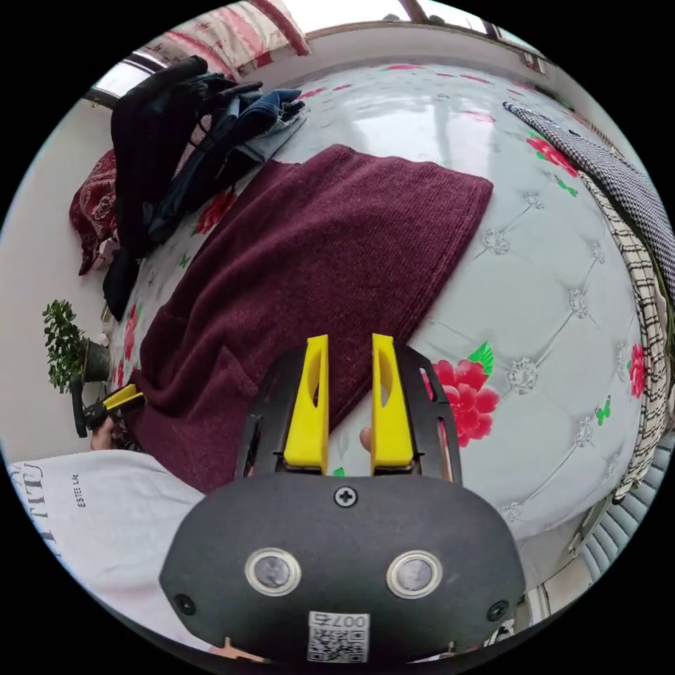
(1) What's the camera depth reading for the spot at pixel (316, 209)? Report lengths in centimetres. Just the number.
Solution: 22.1
(2) which one is more distant the spot at pixel (305, 185) or the spot at pixel (436, 449)
Solution: spot at pixel (305, 185)
(3) Please tell me the depth of the spot at pixel (298, 448) as seen from the camera. Report lengths in centimetres. Just the number.
Solution: 6.3
(4) So how far away from us is the spot at pixel (298, 453) in this picture? Report lengths in centimetres. Just the number.
Solution: 6.2
